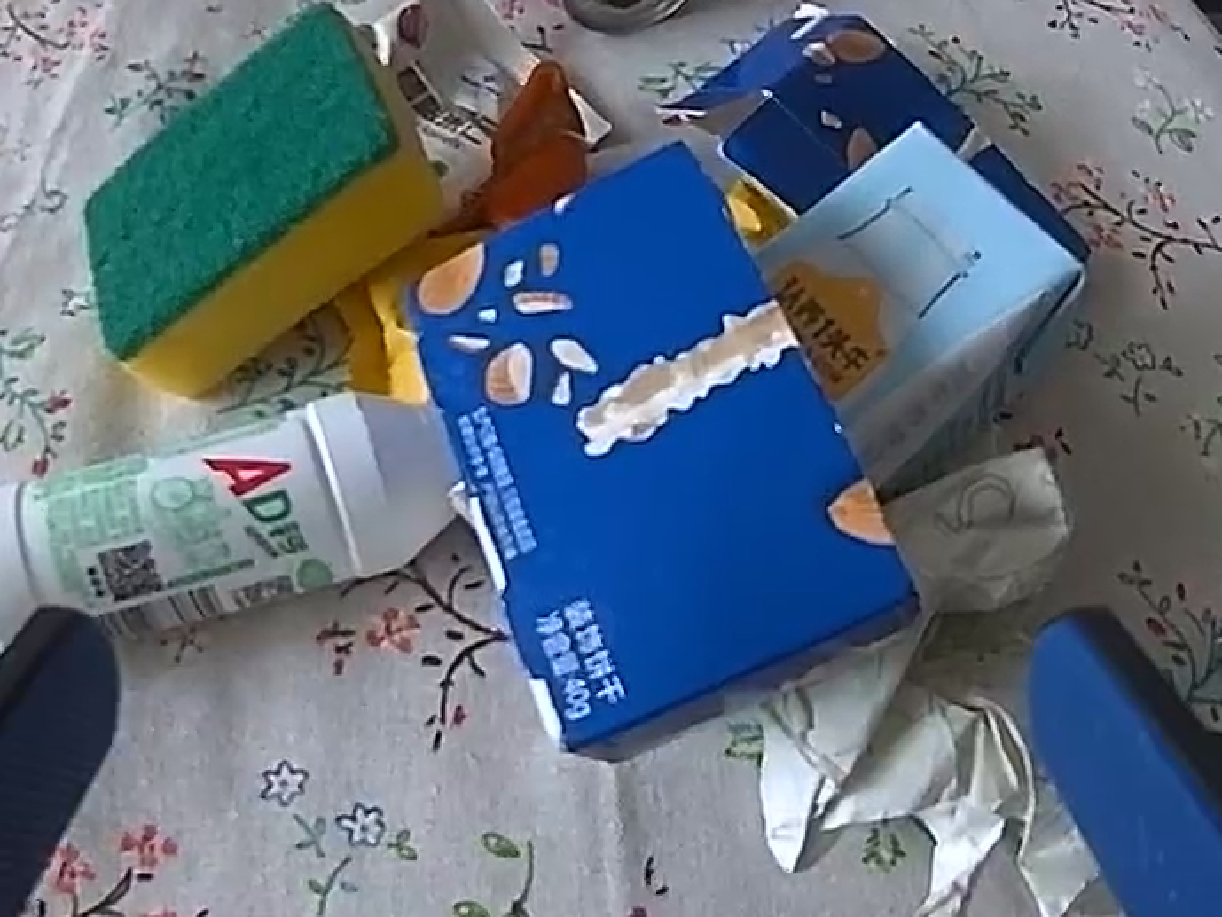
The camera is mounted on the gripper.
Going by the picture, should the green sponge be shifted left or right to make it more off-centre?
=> Left.
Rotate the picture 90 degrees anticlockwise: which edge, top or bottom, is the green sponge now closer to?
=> Bottom.
